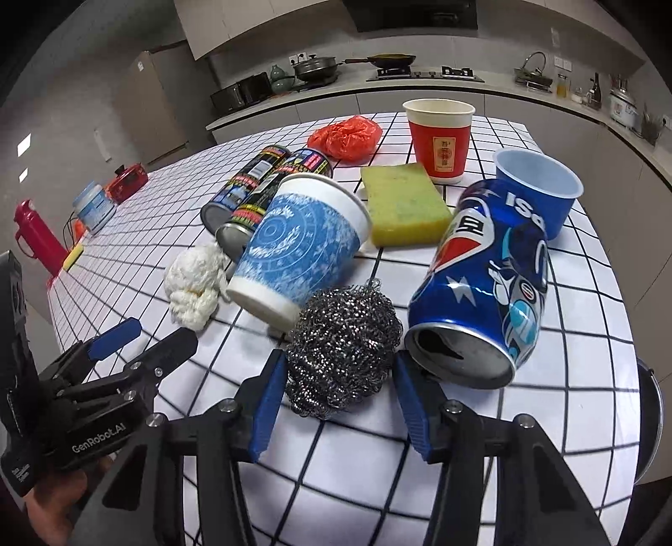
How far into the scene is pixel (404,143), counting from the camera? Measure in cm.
31.8 cm or so.
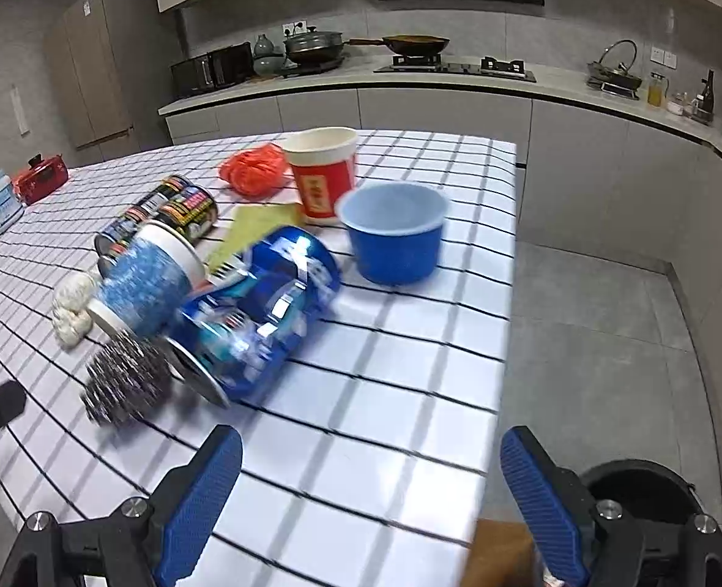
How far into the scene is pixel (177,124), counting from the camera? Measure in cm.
196.7 cm or so.
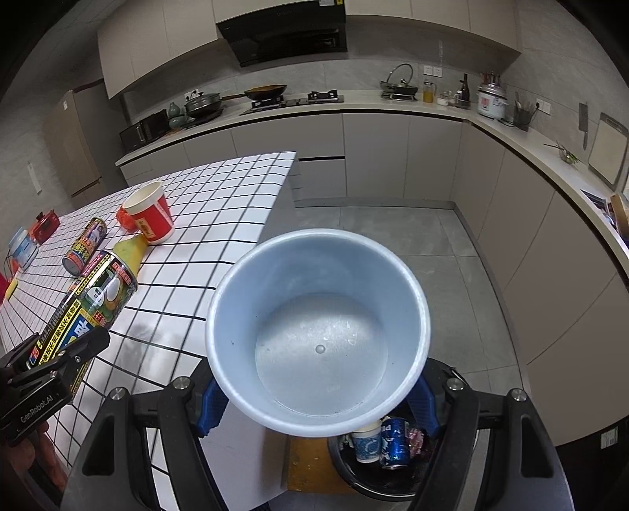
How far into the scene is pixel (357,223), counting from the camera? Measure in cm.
167.3 cm or so.
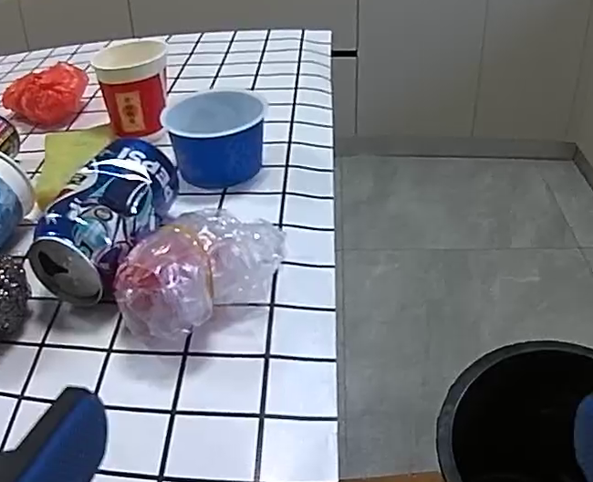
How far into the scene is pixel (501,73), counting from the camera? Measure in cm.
181.0 cm or so.
